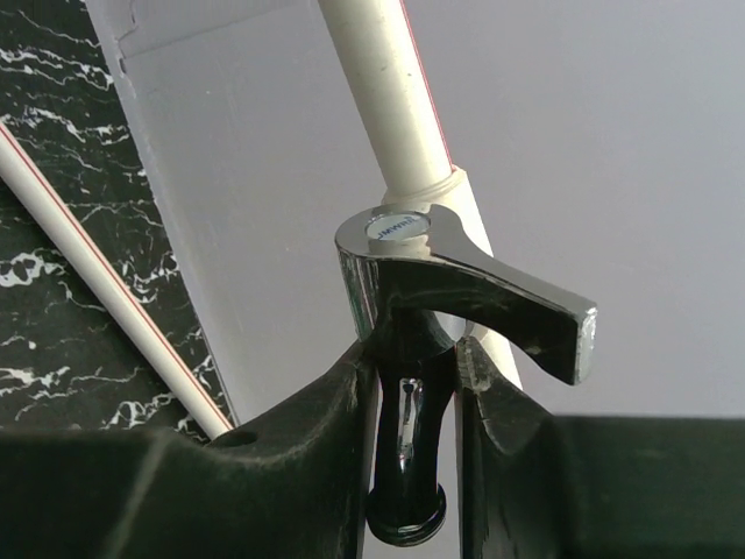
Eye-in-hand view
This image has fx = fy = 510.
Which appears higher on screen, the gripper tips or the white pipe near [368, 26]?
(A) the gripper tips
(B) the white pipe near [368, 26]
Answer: B
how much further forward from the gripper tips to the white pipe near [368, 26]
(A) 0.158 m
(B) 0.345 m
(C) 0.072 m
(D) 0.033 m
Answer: C
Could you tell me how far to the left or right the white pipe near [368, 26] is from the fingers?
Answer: 0.013 m to the left
